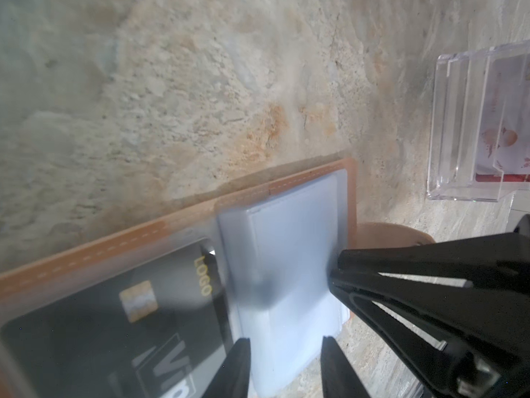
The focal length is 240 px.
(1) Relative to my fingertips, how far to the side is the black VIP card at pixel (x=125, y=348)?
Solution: 50 mm to the left
